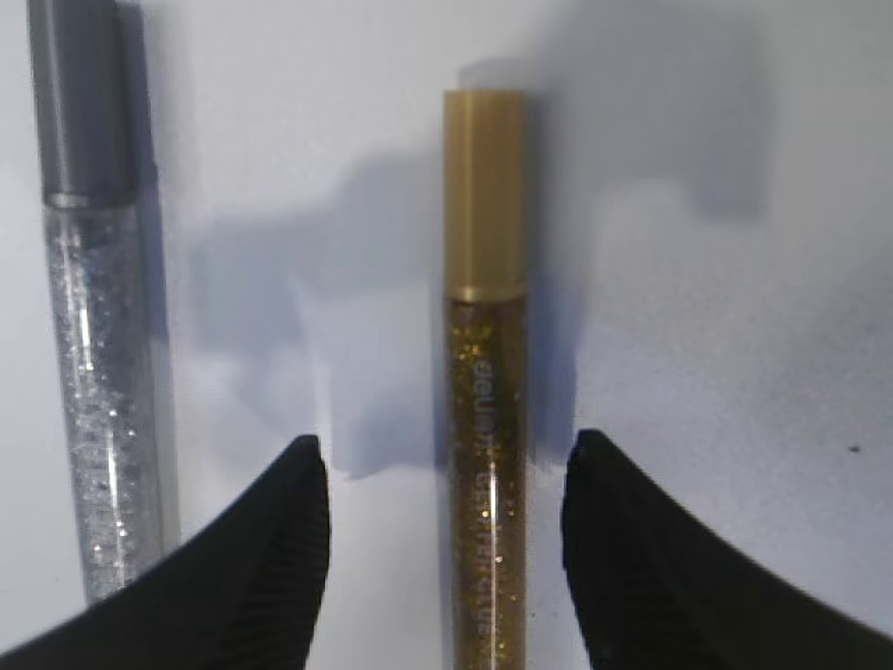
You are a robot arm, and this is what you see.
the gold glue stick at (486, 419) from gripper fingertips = 1.2 cm
